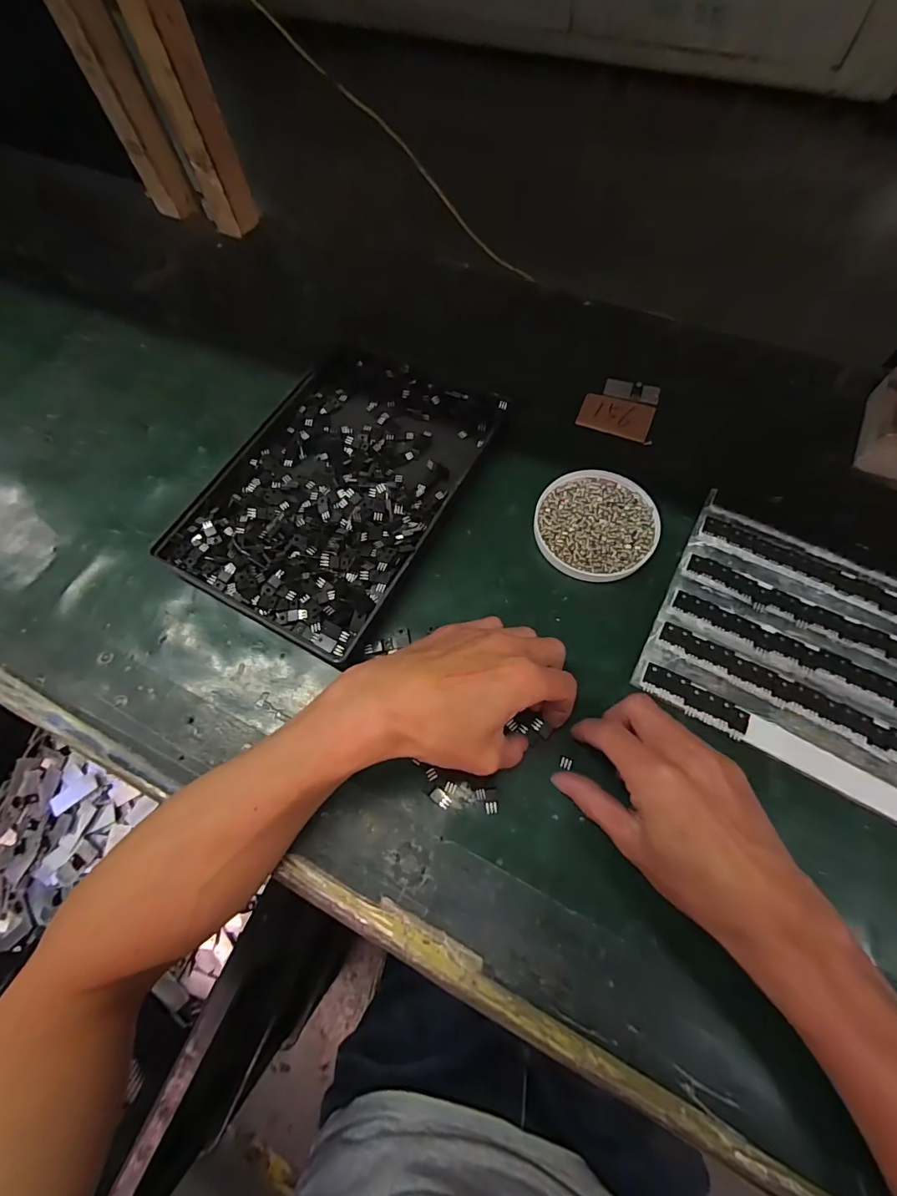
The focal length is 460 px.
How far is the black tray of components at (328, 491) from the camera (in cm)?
41.0
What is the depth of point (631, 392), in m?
0.450
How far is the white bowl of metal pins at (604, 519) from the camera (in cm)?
38.6
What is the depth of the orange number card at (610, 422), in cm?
43.8
